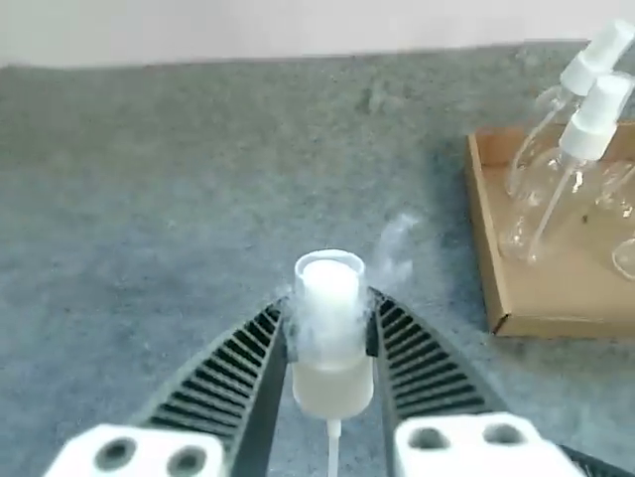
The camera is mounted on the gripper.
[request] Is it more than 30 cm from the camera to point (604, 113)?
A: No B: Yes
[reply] A
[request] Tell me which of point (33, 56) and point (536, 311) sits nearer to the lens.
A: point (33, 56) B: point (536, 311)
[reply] B
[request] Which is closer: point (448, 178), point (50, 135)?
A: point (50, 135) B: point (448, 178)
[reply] B
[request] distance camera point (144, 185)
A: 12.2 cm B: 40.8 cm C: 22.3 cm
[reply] B
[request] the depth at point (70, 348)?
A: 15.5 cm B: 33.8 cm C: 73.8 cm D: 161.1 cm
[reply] B
